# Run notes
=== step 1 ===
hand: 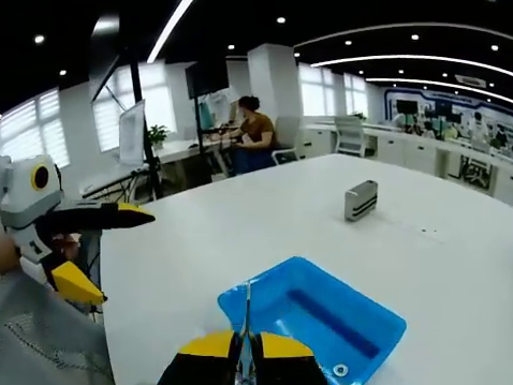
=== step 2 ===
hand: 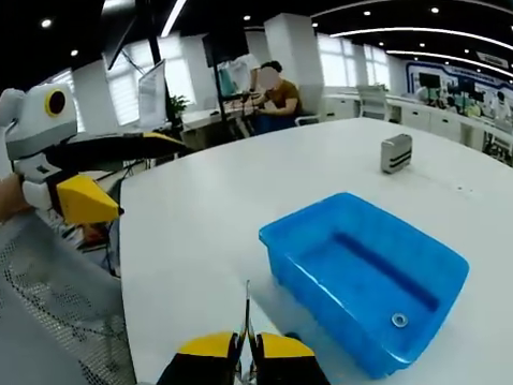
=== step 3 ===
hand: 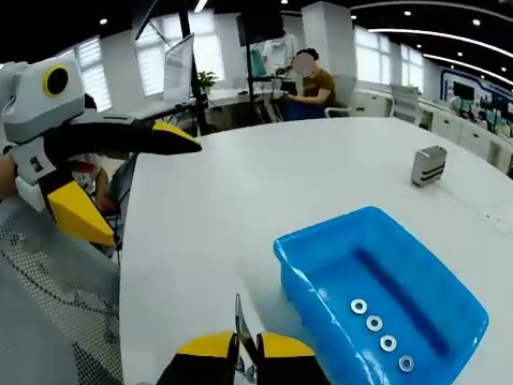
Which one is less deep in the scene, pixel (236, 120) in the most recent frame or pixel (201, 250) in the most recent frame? Weighing pixel (236, 120) in the most recent frame against pixel (201, 250) in the most recent frame for camera distance, the nearer is pixel (201, 250) in the most recent frame.
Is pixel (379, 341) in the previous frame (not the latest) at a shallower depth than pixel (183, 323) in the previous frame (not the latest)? Yes.
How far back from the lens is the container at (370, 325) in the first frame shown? The container at (370, 325) in the first frame shown is at a depth of 18.4 cm.
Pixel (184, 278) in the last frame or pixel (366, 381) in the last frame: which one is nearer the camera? In the depth comparison of pixel (184, 278) in the last frame and pixel (366, 381) in the last frame, the closer one is pixel (366, 381) in the last frame.
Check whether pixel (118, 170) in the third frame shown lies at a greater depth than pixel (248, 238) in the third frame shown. Yes.
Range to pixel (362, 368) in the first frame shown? The camera sees pixel (362, 368) in the first frame shown at a depth of 15.9 cm.
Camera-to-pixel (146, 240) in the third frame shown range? The distance from the camera to pixel (146, 240) in the third frame shown is 26.6 cm.
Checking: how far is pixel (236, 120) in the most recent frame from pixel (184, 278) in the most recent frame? As the crow flies, pixel (236, 120) in the most recent frame to pixel (184, 278) in the most recent frame is 256.1 cm.
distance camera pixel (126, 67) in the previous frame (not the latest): Measured from the camera, pixel (126, 67) in the previous frame (not the latest) is 321.5 cm away.
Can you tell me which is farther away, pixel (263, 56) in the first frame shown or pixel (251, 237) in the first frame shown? Of pixel (263, 56) in the first frame shown and pixel (251, 237) in the first frame shown, the more distant from the viewpoint is pixel (263, 56) in the first frame shown.
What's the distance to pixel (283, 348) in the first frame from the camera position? The z-distance from the camera to pixel (283, 348) in the first frame is 7.6 cm.
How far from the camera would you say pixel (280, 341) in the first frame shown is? The photo places pixel (280, 341) in the first frame shown at a depth of 8.3 cm.
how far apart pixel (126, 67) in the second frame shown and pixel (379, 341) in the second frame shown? Going straight from pixel (126, 67) in the second frame shown to pixel (379, 341) in the second frame shown covers 462.8 cm.
